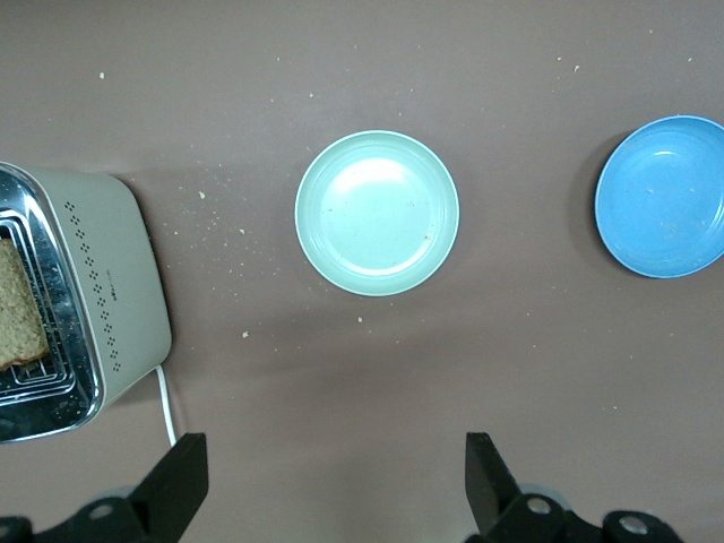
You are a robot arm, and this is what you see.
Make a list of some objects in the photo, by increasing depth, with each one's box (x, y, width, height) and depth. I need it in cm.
1. bread slice: [0, 239, 49, 132]; 37.7 cm
2. white toaster: [0, 163, 171, 279]; 40.2 cm
3. blue plate: [295, 131, 164, 165]; 54.7 cm
4. blue plate: [595, 115, 129, 163]; 54.8 cm

